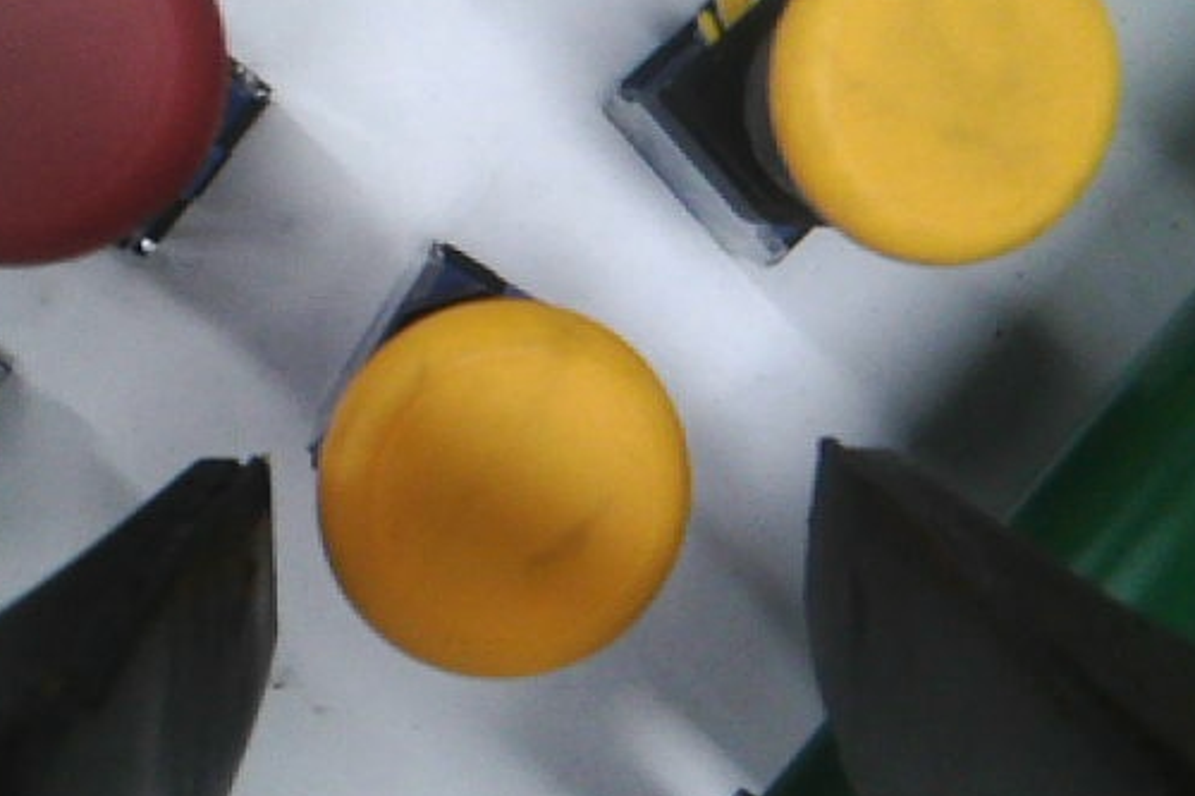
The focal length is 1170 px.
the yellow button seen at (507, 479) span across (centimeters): 4
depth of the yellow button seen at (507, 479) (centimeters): 12
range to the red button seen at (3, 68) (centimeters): 10
